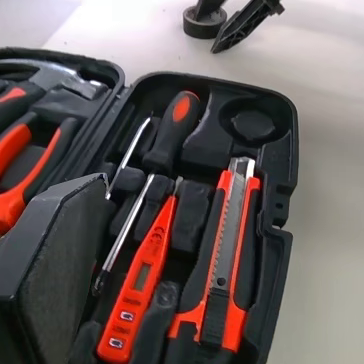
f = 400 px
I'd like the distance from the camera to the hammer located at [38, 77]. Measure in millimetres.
338 millimetres
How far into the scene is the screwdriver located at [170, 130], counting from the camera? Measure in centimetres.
29.7 centimetres
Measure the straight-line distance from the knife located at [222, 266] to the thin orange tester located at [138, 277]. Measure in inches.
1.9 inches
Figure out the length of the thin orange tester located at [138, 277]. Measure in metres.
0.105 metres
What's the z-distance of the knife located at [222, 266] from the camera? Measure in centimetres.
22.6 centimetres
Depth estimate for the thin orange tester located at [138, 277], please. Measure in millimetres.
221 millimetres
